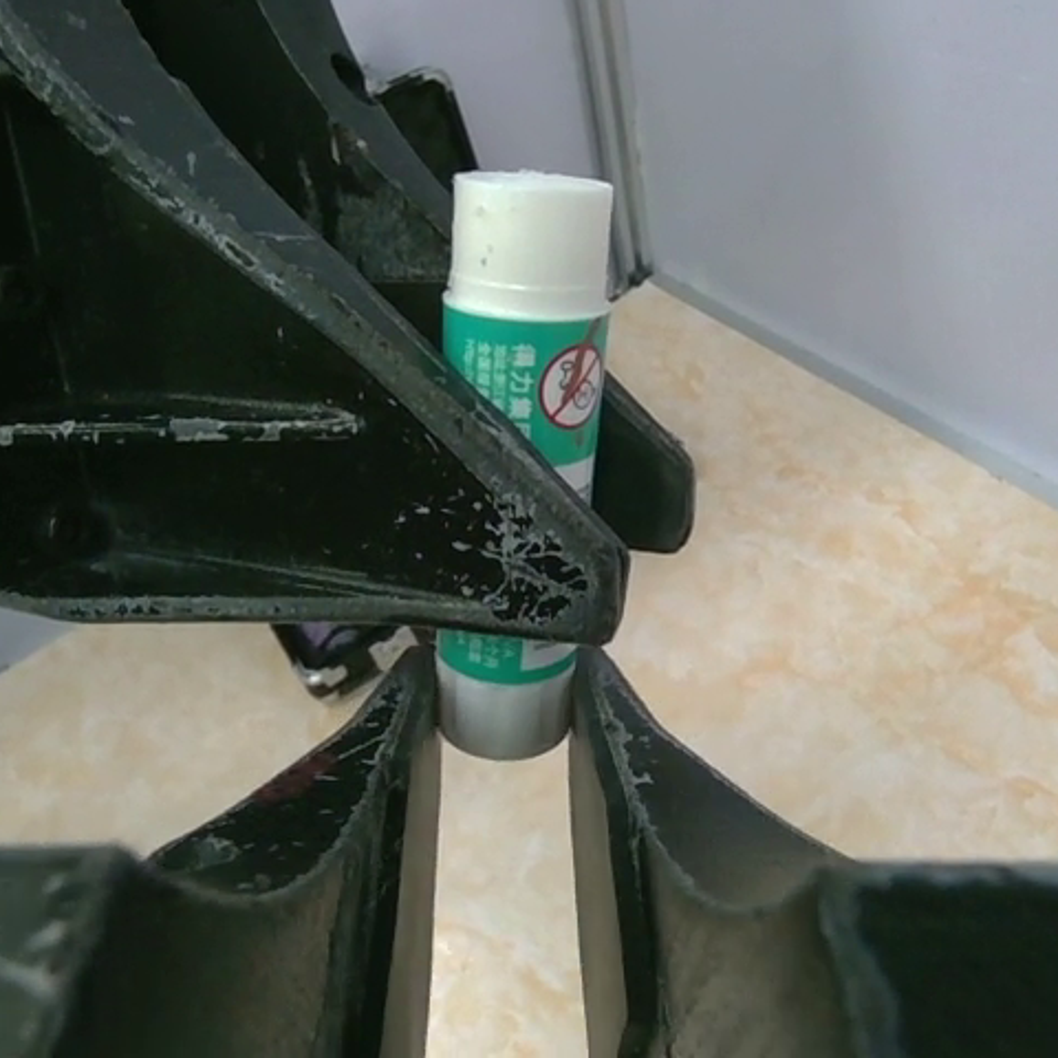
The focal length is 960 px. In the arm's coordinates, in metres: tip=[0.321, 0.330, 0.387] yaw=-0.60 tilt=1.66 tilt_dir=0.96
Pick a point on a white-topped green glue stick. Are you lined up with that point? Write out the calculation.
White-topped green glue stick: at (525, 296)
Going straight down, the gripper lands at: (510, 667)
Offset right in the image ≈ 0.013 m
Offset up in the image ≈ 0.000 m
Image right, in the arm's axes = (cos(yaw), sin(yaw)) = (cos(-0.60), sin(-0.60)) = (0.825, -0.565)
Image up, in the arm's axes = (-sin(yaw), cos(yaw)) = (0.565, 0.825)
Move = offset right × image right + offset up × image up = 0.013 × (0.825, -0.565) + 0.000 × (0.565, 0.825) = (0.011, -0.007) m
Goal = tip + move = (0.321, 0.330) + (0.011, -0.007) = (0.332, 0.323) m
Length of the move = √(0.011² + (-0.007)²) = 0.013 m
Lined up (within 0.02 m)? 0.013 < 0.02, so yes
